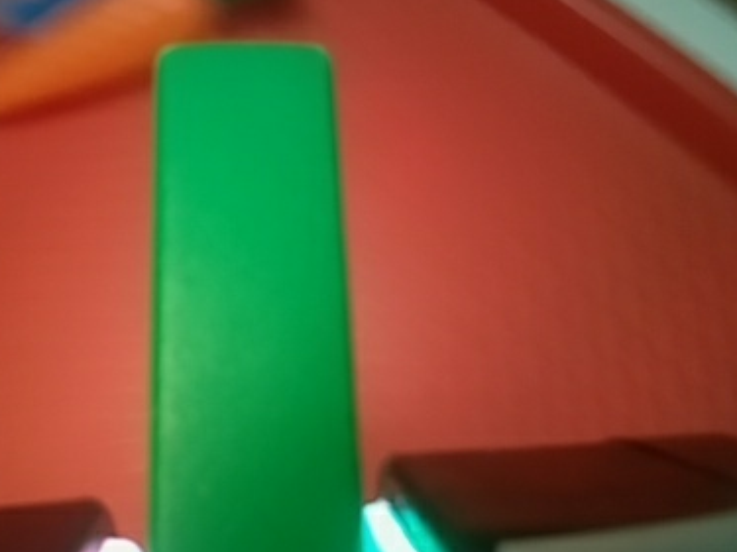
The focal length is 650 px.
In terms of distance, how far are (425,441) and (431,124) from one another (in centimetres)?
10.6

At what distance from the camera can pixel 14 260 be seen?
21.0cm

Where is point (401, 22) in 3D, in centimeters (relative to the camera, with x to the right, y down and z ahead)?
(1.2, -9.0, 23.9)

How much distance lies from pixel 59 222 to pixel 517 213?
155mm

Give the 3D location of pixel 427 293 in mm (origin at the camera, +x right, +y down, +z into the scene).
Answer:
(19, 6, 216)

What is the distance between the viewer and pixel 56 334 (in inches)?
8.08

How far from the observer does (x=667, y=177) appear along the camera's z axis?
23.1cm

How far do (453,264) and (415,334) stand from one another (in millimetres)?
26

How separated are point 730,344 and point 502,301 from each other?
0.239 ft

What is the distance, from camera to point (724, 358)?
0.217 meters

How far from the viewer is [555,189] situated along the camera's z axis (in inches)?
8.93

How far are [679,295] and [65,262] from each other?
0.663 feet

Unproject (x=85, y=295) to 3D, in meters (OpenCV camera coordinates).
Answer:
(-0.095, 0.006, 0.209)

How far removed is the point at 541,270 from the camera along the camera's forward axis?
0.720ft

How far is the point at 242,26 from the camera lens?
234 millimetres

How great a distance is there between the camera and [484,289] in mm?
217

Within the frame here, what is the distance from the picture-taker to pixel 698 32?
0.248 meters

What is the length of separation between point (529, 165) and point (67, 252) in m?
0.159
